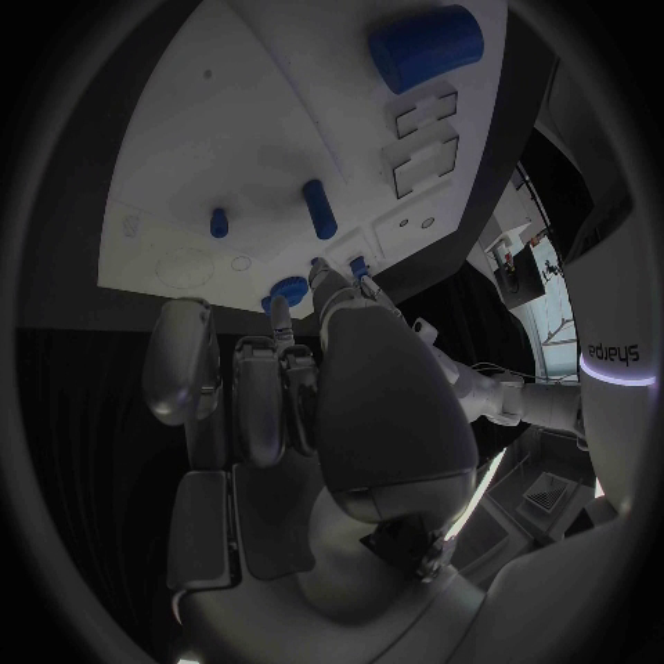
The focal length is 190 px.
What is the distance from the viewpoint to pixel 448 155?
0.119m

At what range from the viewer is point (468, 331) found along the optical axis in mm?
1409

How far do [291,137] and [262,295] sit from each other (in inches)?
8.24

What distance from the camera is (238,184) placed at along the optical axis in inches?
3.97

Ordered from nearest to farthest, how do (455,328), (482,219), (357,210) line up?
(357,210) < (482,219) < (455,328)

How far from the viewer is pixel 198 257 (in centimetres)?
15.4

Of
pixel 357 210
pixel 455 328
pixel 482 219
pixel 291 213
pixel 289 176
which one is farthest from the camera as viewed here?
pixel 455 328

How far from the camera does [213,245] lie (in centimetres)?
15.1

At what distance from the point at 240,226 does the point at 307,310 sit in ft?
0.941

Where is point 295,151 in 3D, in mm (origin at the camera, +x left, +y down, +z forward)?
(21, -94, 98)

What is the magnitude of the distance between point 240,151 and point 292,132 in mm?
33

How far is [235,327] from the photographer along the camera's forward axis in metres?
0.342

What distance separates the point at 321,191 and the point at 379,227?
0.124 meters

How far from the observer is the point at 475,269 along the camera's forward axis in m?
1.421

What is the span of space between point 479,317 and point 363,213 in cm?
179.1

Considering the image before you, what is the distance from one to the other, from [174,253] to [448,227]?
41.1 centimetres

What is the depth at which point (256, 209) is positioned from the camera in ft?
0.413

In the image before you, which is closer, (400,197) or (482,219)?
(400,197)

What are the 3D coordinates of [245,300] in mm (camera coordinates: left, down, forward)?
(128, -38, 270)

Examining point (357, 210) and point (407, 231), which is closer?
point (357, 210)

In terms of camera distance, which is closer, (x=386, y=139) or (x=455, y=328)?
(x=386, y=139)

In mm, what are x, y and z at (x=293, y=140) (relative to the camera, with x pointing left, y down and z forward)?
(21, -96, 91)

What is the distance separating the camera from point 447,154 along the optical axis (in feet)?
0.386
